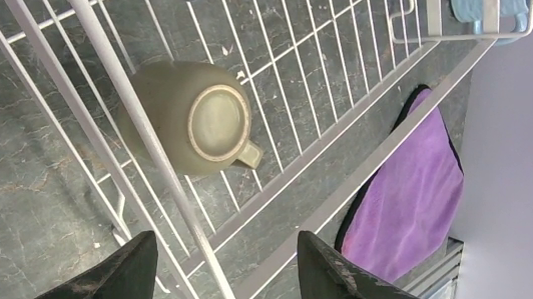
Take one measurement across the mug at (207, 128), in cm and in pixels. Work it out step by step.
True size: about 6.2 cm
Edges: (176, 62), (226, 167)
Apparent size = sqrt((226 - 176)^2 + (167 - 62)^2) = 116 px
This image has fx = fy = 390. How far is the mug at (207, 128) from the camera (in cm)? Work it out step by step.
Depth = focal length * true size / apparent size = 390 * 6.2 / 116 = 20.8 cm
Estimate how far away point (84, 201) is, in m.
0.27
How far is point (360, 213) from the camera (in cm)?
48.9
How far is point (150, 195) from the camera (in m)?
0.30
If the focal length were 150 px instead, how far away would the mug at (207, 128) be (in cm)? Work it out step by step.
Depth = focal length * true size / apparent size = 150 * 6.2 / 116 = 8.0 cm
